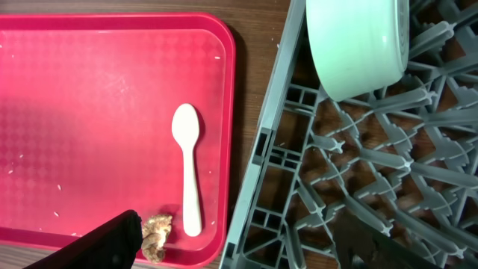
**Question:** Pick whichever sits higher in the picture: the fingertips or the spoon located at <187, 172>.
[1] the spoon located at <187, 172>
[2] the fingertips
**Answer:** [1] the spoon located at <187, 172>

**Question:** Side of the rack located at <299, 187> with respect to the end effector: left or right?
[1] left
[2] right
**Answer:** [2] right

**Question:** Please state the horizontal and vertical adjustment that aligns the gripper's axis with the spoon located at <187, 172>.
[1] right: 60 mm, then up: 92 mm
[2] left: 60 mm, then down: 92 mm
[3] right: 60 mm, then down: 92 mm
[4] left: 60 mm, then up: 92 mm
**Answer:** [2] left: 60 mm, then down: 92 mm

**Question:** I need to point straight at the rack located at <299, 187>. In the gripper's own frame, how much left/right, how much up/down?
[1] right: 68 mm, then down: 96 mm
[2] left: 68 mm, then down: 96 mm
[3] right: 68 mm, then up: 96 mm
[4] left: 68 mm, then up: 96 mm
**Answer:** [1] right: 68 mm, then down: 96 mm

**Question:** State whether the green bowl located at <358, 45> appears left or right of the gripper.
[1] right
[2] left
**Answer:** [1] right

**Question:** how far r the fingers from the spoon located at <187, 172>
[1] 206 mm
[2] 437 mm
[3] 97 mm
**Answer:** [1] 206 mm

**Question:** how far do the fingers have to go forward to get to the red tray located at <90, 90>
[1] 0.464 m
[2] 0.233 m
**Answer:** [2] 0.233 m

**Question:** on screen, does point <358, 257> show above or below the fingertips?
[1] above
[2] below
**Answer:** [2] below

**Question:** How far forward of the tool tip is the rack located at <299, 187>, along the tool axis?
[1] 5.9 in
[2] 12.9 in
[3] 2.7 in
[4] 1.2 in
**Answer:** [1] 5.9 in

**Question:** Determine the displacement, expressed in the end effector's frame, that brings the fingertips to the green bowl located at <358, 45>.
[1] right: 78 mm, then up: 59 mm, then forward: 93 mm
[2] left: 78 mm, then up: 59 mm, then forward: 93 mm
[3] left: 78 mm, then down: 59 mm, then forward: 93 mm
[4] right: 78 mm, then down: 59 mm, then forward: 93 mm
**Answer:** [1] right: 78 mm, then up: 59 mm, then forward: 93 mm

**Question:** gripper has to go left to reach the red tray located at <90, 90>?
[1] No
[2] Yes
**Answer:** [2] Yes

